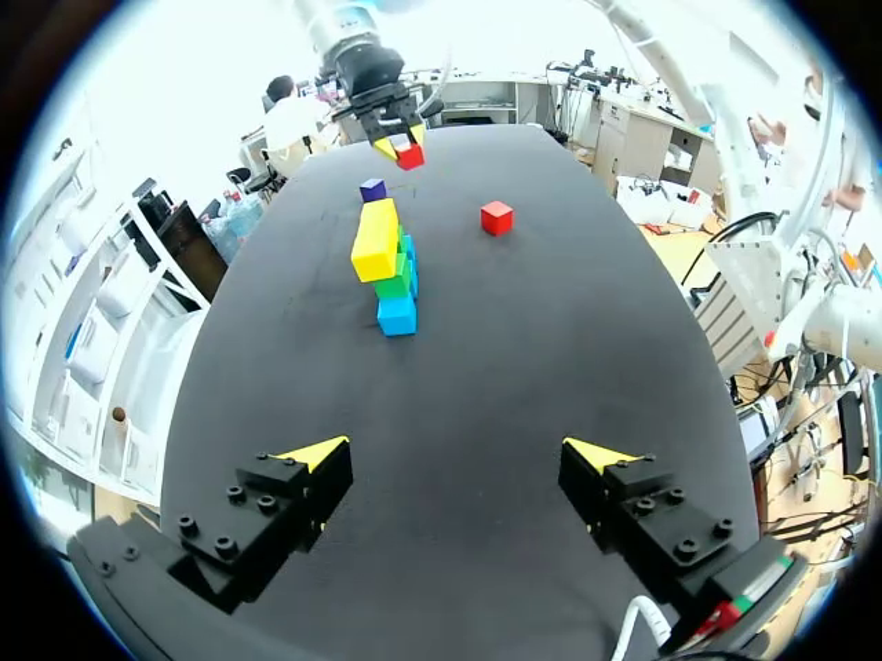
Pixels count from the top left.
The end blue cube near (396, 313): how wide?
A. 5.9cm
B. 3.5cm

B.

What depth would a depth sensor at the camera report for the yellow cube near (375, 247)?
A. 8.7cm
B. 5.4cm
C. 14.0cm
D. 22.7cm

D.

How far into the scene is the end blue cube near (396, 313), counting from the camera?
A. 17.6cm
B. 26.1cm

B.

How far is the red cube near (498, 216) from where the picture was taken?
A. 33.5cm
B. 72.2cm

A.

